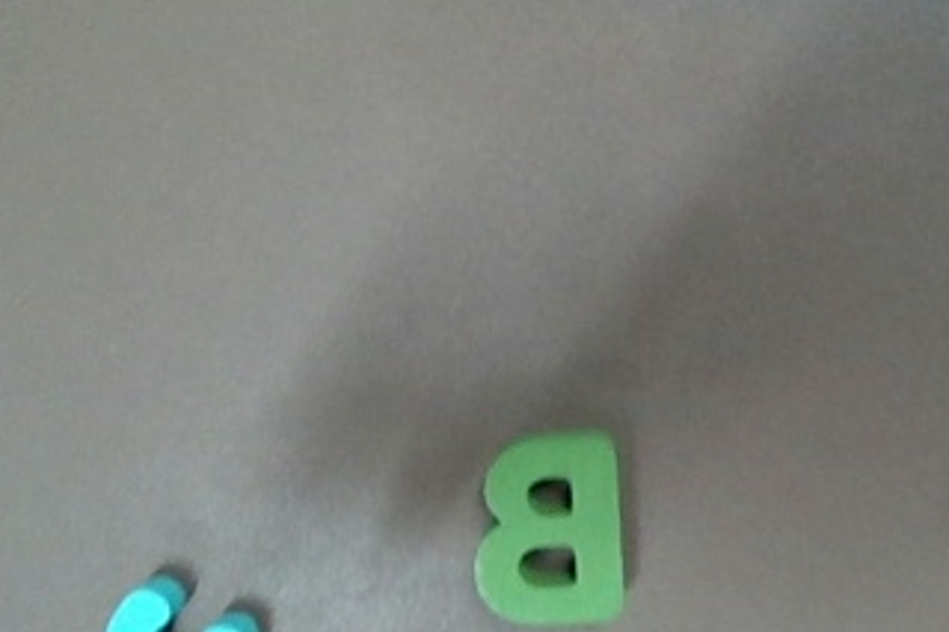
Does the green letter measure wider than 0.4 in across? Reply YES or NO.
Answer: YES
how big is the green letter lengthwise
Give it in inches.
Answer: Approximately 1.3 in
